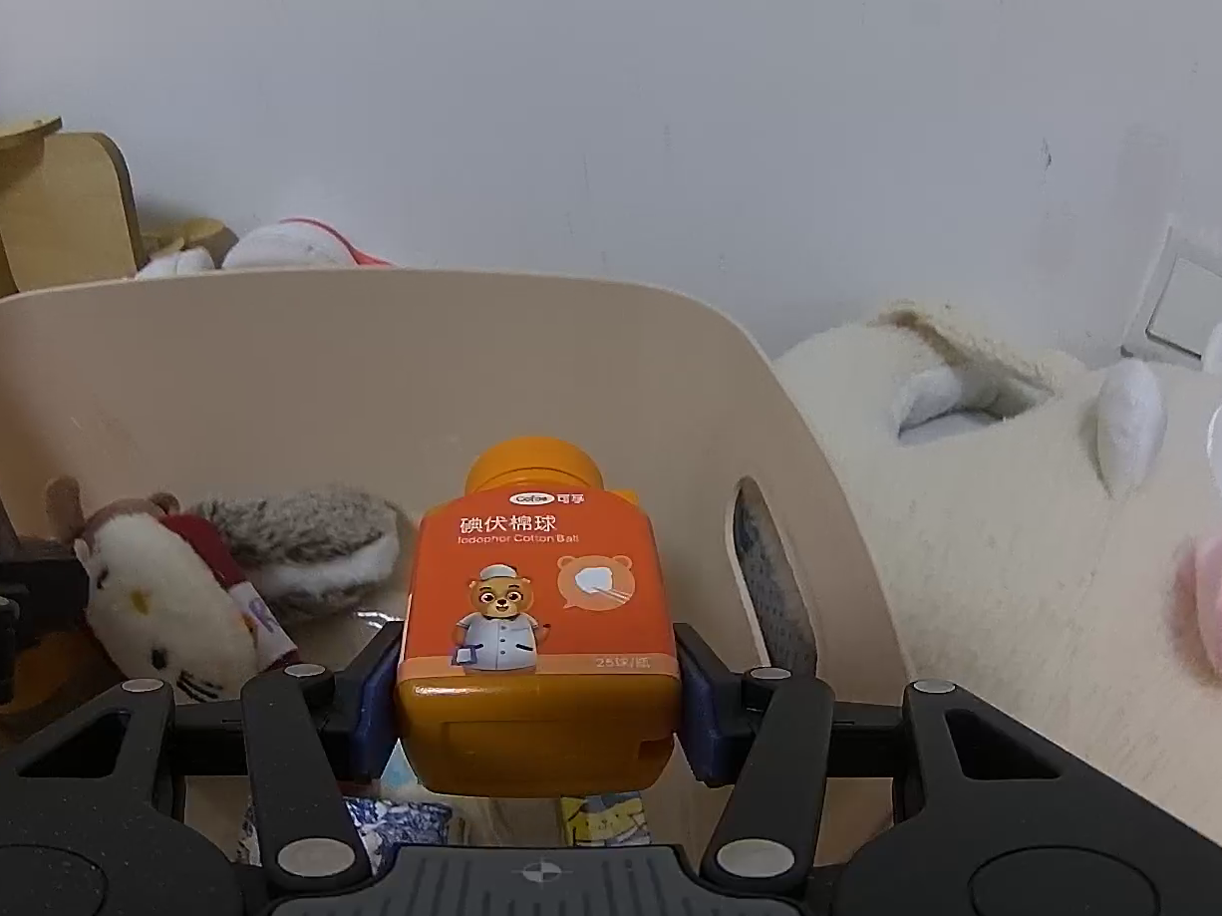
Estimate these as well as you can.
Pulling the big white plush near column 1116, row 560 to centre it in the picture: is the trailing edge its right or left side? right
To move the view from the orange cotton-ball bottle near column 540, row 682 over to the big white plush near column 1116, row 560, should the camera pan right or left? right
